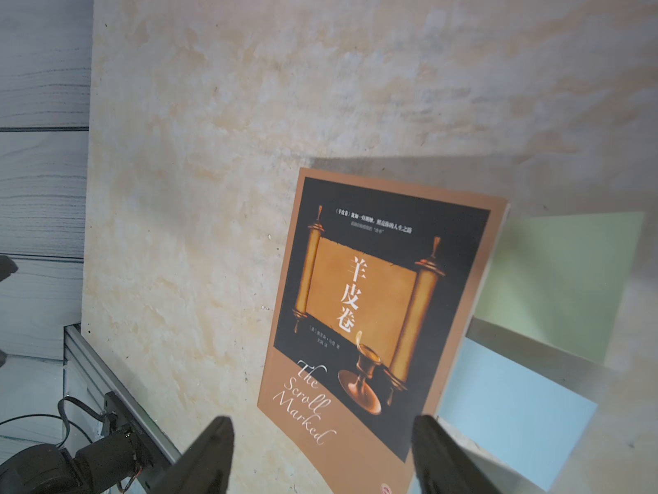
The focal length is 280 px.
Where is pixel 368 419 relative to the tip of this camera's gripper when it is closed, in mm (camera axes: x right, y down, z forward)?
(23, 52, 87)

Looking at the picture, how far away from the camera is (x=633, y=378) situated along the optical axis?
5.42 inches

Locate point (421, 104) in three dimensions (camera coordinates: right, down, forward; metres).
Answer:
(0.060, -0.086, 0.186)

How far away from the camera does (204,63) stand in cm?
29.9

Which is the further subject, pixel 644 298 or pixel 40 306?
pixel 40 306

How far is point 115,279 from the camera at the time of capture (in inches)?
16.79

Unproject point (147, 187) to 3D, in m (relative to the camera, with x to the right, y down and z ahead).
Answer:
(-0.244, -0.073, 0.368)

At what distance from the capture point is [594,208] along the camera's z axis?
0.474ft

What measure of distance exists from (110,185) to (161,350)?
252 mm

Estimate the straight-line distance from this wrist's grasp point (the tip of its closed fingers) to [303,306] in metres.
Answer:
0.124

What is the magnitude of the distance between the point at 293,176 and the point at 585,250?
7.76 inches

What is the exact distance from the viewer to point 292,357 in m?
0.224

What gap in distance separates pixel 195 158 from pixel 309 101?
0.159 meters

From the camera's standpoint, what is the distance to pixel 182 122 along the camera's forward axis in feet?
1.058

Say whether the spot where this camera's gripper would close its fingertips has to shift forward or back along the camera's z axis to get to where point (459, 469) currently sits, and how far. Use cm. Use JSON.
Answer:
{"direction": "back", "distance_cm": 2.6}

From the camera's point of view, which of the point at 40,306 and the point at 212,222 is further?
the point at 40,306

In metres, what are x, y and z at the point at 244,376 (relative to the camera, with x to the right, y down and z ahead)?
(-0.089, 0.127, 0.281)

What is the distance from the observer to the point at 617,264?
14.0cm

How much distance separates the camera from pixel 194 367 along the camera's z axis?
328mm

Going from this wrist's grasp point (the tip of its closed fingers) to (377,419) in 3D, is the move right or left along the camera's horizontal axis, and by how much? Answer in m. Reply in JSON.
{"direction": "right", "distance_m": 0.028}

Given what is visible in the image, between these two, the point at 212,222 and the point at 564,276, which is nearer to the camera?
the point at 564,276

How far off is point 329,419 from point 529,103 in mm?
226

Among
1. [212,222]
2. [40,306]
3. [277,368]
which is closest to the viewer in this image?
[277,368]

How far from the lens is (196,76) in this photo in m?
0.306

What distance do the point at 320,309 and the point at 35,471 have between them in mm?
400

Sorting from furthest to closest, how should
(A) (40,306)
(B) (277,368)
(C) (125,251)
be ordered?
(A) (40,306), (C) (125,251), (B) (277,368)

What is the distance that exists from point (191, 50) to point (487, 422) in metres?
0.414
